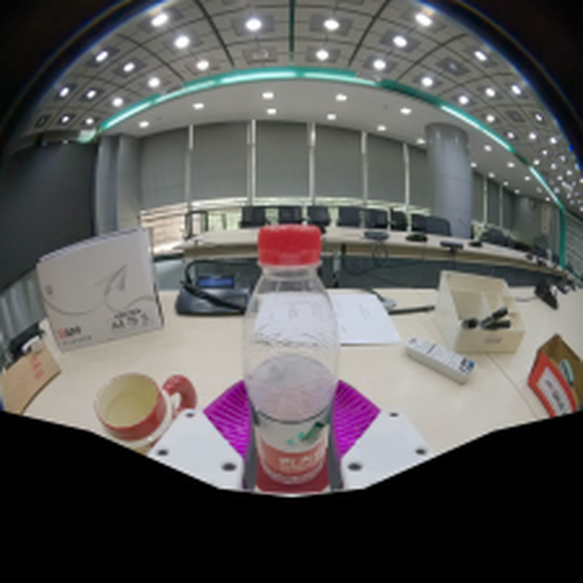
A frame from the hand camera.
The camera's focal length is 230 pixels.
lens-to-red cup at (134, 407) distance:
0.143 metres
the white remote at (438, 357) compared to the white box at (482, 311), nearer:
the white remote
the beige table at (209, 344) distance to camera:
0.401 metres
